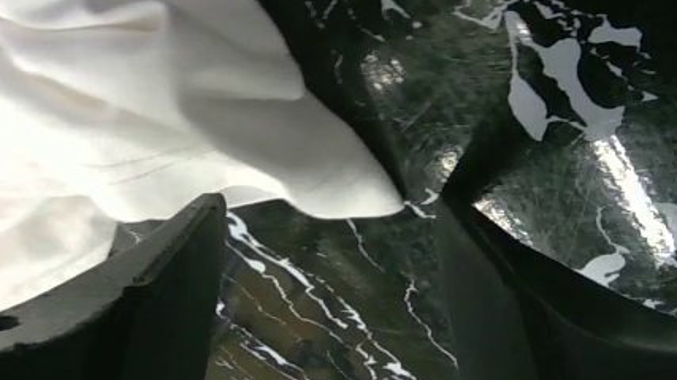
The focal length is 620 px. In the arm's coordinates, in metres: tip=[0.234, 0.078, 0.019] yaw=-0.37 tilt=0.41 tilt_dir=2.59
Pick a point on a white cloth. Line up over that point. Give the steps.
White cloth: pixel (49, 91)
Spot straight below the gripper: (328, 209)
Offset right in the image ~ -0.058 m
Offset up in the image ~ 0.031 m
Image right, in the arm's axes = (cos(yaw), sin(yaw)) = (cos(-0.37), sin(-0.37)) = (0.932, -0.362)
Image up, in the arm's axes = (-sin(yaw), cos(yaw)) = (0.362, 0.932)
Move = offset right * image right + offset up * image up = -0.058 * (0.932, -0.362) + 0.031 * (0.362, 0.932) = (-0.043, 0.050) m
Goal = tip + move = (0.234, 0.078) + (-0.043, 0.050) = (0.191, 0.128) m
Distance to move = sqrt((-0.043)**2 + 0.050**2) = 0.066 m
Lined up already (within 0.02 m)? 0.066 >= 0.02, so no
